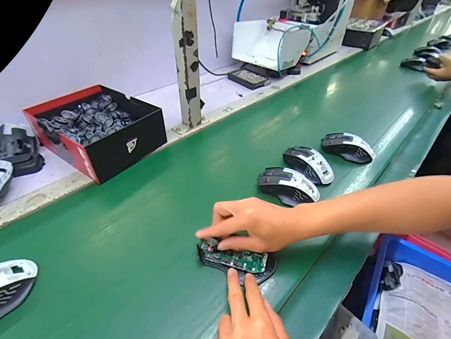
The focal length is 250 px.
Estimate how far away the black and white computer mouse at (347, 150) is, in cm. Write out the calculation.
Opposite edges: (323, 138), (374, 158)
Real size ≈ 12.8 cm
Size in pixels = √((374 - 323)² + (158 - 138)²) = 55 px
Depth = focal length × real size / size in pixels = 250 × 12.8 / 55 = 58.2 cm
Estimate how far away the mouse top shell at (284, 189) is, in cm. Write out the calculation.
Opposite edges: (262, 172), (316, 201)
Real size ≈ 11.8 cm
Size in pixels = √((316 - 262)² + (201 - 172)²) = 61 px
Depth = focal length × real size / size in pixels = 250 × 11.8 / 61 = 48.4 cm
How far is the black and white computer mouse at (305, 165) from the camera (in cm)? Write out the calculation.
Opposite edges: (288, 148), (333, 180)
Real size ≈ 11.7 cm
Size in pixels = √((333 - 288)² + (180 - 148)²) = 55 px
Depth = focal length × real size / size in pixels = 250 × 11.7 / 55 = 53.2 cm
